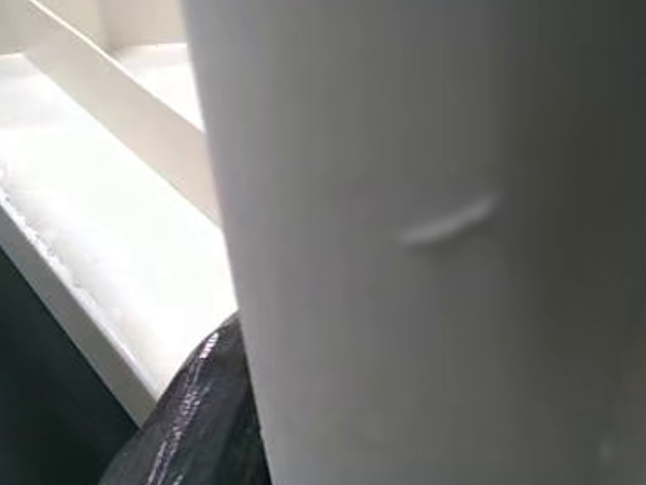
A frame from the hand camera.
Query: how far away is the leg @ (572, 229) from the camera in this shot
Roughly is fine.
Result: 0.05 meters
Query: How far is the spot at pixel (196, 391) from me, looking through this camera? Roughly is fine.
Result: 0.07 meters
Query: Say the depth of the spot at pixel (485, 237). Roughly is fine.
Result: 0.05 meters
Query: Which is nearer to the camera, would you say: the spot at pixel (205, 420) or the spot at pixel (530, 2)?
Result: The spot at pixel (530, 2)
